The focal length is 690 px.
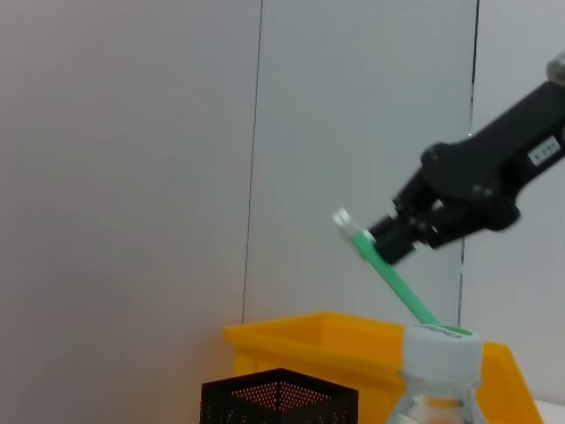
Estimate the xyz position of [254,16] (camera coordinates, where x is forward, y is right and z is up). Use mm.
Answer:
(606, -25, 172)

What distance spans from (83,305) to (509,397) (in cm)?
33.1

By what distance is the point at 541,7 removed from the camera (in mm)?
869

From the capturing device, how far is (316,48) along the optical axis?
673 millimetres

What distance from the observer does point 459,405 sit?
27.3 cm

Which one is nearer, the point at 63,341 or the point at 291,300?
the point at 63,341

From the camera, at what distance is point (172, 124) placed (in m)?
0.542

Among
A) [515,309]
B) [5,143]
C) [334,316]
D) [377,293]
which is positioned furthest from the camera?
[515,309]

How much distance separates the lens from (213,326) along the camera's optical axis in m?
0.592

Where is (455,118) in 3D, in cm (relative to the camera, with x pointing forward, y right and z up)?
(89.8, 22.6, 12.2)

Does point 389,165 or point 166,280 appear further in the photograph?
point 389,165

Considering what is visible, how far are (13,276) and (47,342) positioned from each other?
0.175 ft

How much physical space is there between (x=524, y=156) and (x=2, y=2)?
32.6 cm

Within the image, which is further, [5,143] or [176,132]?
[176,132]

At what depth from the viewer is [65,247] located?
47.9 cm

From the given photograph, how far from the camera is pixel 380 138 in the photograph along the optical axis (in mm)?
768

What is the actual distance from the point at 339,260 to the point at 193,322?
0.204 metres

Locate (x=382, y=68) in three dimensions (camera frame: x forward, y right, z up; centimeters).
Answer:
(76.4, 11.1, 16.0)

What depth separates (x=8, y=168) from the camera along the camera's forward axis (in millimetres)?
444

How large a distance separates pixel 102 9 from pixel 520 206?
604 millimetres

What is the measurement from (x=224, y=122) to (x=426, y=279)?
15.80 inches

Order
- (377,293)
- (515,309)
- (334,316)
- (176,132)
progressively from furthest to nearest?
1. (515,309)
2. (377,293)
3. (334,316)
4. (176,132)

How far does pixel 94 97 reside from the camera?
1.600ft
